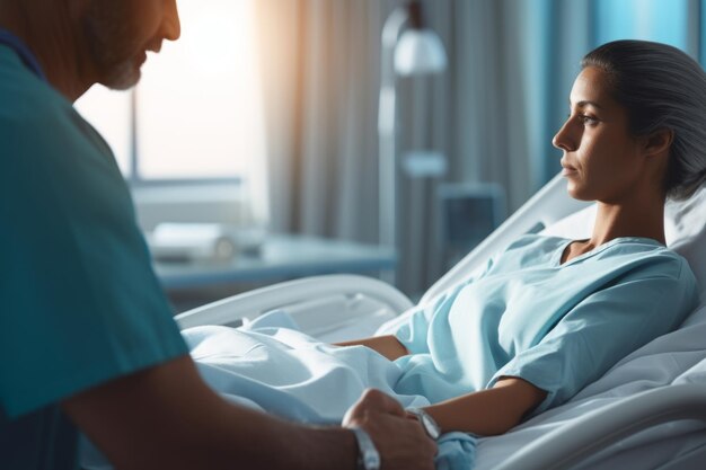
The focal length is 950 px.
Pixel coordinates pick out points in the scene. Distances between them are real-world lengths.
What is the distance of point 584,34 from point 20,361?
175 inches

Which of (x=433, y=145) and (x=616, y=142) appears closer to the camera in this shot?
(x=616, y=142)

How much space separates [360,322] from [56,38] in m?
1.22

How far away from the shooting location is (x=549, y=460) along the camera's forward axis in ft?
3.65

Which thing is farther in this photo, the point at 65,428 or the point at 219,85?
the point at 219,85

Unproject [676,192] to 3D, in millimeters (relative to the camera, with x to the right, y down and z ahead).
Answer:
(583, -77, 1710)

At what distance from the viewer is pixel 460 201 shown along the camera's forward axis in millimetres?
4730

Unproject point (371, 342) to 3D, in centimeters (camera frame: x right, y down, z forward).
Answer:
(4, 20, 179)

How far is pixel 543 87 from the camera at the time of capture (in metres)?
5.32

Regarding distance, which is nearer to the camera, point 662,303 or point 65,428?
point 65,428

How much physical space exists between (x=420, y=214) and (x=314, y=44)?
1142mm

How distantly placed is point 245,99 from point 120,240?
13.8 ft

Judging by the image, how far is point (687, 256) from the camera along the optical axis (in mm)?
1701

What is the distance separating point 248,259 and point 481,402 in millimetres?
2064

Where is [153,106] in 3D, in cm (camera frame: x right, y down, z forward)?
(-103, -66, 489)

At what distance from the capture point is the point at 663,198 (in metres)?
1.69

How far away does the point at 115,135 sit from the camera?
4.86 metres

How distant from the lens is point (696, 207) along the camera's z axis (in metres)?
1.79

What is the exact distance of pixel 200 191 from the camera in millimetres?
5109

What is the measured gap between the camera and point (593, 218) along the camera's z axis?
197cm

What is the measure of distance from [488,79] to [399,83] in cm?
52

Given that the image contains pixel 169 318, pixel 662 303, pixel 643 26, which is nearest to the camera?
pixel 169 318

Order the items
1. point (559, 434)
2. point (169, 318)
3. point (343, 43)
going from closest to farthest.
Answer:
point (169, 318), point (559, 434), point (343, 43)
